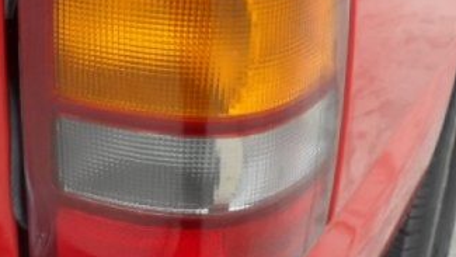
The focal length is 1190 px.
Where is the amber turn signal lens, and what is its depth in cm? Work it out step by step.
Position in the image: (194, 45)
Opposite edges: (56, 48), (334, 42)
Apparent span = √((334 - 56)² + (48 - 42)²) = 278 px
True span ≈ 17.0 cm
Distance from the camera = focal length · true span / apparent span = 1190 · 17.0 / 278 = 72.8 cm
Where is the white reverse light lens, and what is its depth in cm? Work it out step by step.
Position in the image: (192, 165)
Opposite edges: (61, 173), (327, 156)
Apparent span = √((327 - 61)² + (173 - 156)²) = 267 px
True span ≈ 16.8 cm
Distance from the camera = focal length · true span / apparent span = 1190 · 16.8 / 267 = 74.9 cm
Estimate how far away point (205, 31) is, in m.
0.718
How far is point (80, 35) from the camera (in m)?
0.728
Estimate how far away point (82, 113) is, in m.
0.742
